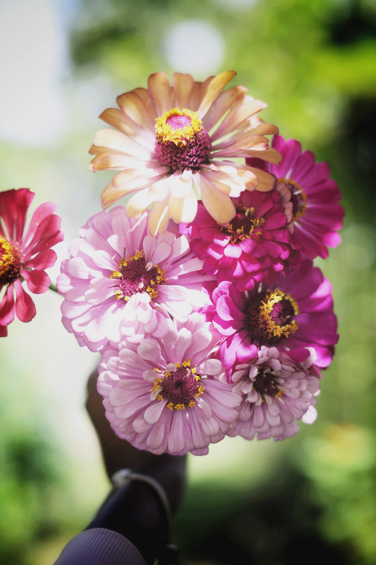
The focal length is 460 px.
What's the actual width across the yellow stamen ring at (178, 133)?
0.019m
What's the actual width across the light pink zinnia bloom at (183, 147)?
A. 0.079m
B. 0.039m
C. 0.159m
A. 0.079m
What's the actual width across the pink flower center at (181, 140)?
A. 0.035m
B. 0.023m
B. 0.023m
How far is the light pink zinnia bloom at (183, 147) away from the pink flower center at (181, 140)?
0.003m
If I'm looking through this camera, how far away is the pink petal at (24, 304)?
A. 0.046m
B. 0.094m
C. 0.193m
C. 0.193m
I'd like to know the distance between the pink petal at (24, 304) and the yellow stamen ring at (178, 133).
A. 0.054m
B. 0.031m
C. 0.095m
C. 0.095m
